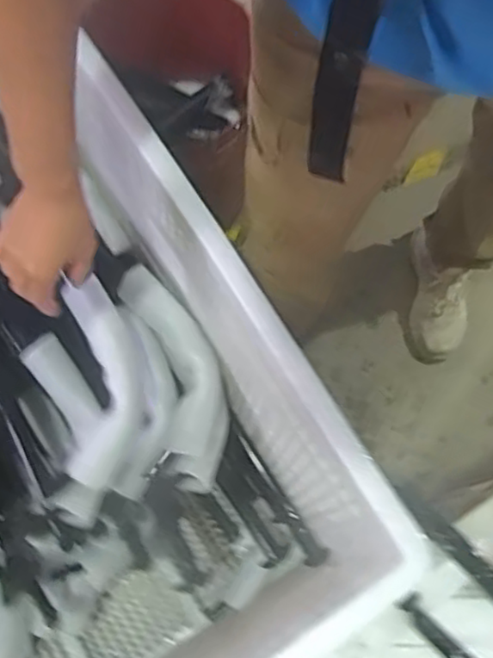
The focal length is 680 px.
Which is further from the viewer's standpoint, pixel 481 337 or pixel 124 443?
pixel 481 337

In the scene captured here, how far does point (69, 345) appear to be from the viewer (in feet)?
3.037

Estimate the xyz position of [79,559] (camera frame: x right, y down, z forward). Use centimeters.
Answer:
(-23.9, 33.0, 93.3)

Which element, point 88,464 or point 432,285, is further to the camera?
point 432,285

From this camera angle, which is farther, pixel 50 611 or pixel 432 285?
pixel 432 285

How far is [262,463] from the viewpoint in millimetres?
973

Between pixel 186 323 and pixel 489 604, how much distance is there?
50.5cm

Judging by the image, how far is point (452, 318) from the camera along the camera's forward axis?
4.129 feet

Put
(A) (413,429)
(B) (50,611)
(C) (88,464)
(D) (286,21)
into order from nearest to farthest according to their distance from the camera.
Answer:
(D) (286,21) → (C) (88,464) → (B) (50,611) → (A) (413,429)

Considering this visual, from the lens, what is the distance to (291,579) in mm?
966

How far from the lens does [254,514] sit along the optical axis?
1.008m

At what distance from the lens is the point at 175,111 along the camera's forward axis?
1.231 meters

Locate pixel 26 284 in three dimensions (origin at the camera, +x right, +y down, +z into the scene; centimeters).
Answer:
(-20.7, -4.1, 63.5)

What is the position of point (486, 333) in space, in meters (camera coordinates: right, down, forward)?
(0.458, 0.013, 1.323)

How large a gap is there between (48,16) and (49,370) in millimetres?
520

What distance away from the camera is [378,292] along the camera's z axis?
1359 mm

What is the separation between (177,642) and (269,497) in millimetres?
281

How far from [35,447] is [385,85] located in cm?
71.8

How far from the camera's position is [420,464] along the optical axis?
1209 mm

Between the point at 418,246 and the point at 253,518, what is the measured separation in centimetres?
60.9

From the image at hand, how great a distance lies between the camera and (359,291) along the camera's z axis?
1.383 meters

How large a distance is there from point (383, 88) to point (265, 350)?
251 millimetres

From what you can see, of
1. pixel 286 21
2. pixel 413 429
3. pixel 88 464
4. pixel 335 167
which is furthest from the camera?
pixel 413 429
